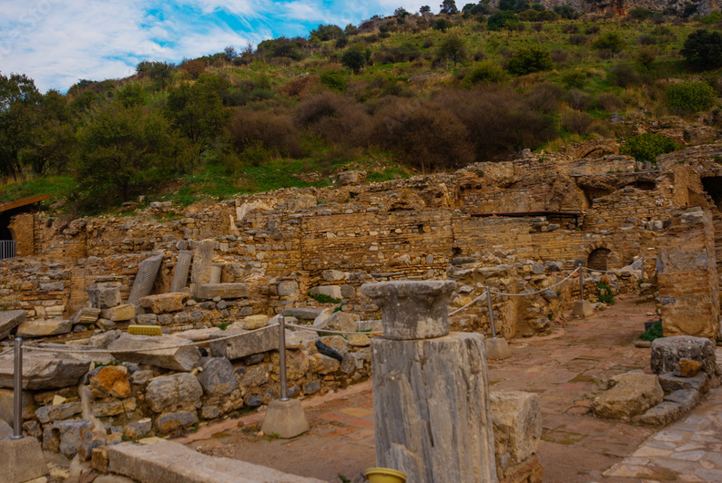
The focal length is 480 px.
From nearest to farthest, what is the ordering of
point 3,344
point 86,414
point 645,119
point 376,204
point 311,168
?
point 86,414
point 3,344
point 376,204
point 311,168
point 645,119

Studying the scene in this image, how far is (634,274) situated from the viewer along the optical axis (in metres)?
13.0

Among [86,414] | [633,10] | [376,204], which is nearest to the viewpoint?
[86,414]

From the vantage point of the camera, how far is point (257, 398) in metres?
5.29

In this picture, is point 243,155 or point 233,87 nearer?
point 243,155

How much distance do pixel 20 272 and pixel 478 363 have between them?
1069 cm

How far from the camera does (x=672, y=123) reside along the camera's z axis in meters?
25.3

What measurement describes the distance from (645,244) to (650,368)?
10333 mm

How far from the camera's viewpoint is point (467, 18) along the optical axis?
6038 cm

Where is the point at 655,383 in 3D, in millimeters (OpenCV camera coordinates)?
(2876, 1376, 4615)

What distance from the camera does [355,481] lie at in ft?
9.84

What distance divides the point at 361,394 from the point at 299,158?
61.5ft

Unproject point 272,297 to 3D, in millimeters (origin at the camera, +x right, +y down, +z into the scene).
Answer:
(-1755, 1107, 9592)

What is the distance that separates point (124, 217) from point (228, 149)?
6527mm

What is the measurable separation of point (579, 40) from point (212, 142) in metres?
35.5

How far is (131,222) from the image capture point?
16671mm

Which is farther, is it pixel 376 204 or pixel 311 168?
pixel 311 168

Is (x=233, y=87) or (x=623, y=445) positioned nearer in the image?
(x=623, y=445)

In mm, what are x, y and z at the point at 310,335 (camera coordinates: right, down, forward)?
(-632, 1191, 6113)

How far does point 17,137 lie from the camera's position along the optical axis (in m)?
24.9

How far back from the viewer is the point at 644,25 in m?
48.3

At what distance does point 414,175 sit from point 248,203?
7.58 meters

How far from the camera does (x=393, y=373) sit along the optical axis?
105 inches
